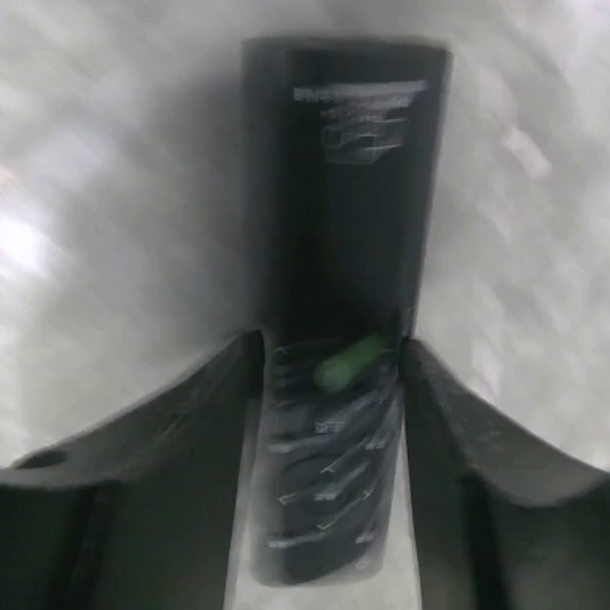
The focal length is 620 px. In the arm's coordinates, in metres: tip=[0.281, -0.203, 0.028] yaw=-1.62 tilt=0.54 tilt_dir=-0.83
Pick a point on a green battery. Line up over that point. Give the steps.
Green battery: at (345, 366)
Going straight down, the gripper lands at: (331, 349)
Error right in the image ≈ 0.001 m
Error up in the image ≈ 0.002 m
Image right, in the arm's axes = (cos(yaw), sin(yaw)) = (cos(-1.62), sin(-1.62)) = (-0.049, -0.999)
Image up, in the arm's axes = (-sin(yaw), cos(yaw)) = (0.999, -0.049)
Move = error right × image right + error up × image up = 0.001 × (-0.049, -0.999) + 0.002 × (0.999, -0.049) = (0.002, -0.001) m
New position = tip + move = (0.281, -0.203) + (0.002, -0.001) = (0.283, -0.204) m
Distance to move = √(0.002² + (-0.001)²) = 0.002 m
Lined up to begin with (within 0.02 m)? 0.002 < 0.02, so yes
